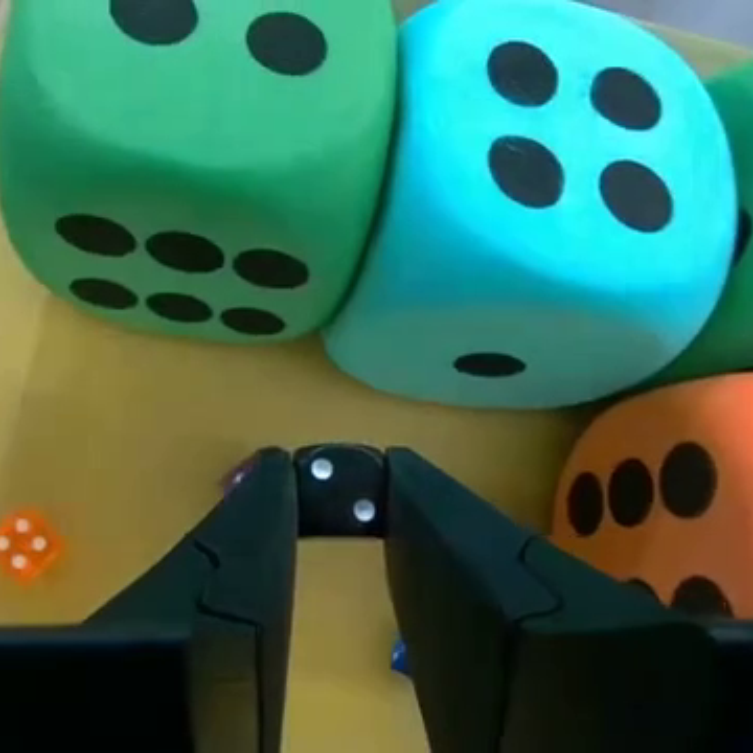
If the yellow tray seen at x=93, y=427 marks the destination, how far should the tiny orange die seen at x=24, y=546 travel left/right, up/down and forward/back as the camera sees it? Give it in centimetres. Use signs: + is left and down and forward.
[-1.0, -2.7, 2.4]
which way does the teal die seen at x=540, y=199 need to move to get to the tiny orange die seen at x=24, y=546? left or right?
left
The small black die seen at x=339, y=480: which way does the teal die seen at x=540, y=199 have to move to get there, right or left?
left
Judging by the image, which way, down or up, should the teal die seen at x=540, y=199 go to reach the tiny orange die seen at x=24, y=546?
down
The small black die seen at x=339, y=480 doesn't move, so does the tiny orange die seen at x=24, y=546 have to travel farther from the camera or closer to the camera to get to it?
closer
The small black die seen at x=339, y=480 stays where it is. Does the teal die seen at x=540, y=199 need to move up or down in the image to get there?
down
